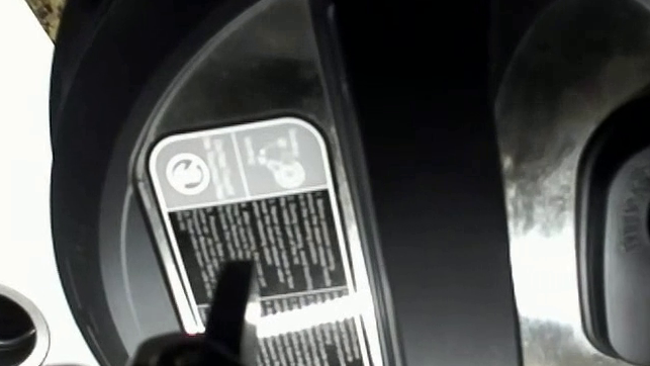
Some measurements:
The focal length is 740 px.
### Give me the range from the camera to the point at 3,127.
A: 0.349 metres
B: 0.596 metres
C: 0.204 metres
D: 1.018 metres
B

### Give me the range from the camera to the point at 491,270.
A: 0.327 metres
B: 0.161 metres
B

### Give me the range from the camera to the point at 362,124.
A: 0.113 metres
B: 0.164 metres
B

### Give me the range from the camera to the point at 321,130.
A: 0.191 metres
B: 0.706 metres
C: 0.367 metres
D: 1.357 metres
A

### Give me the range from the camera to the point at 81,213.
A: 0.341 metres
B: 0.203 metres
B

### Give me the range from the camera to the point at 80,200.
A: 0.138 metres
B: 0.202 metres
B

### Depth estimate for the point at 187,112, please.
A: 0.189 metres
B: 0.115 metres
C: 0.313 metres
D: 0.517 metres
A

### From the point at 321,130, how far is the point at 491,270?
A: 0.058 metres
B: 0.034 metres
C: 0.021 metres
A

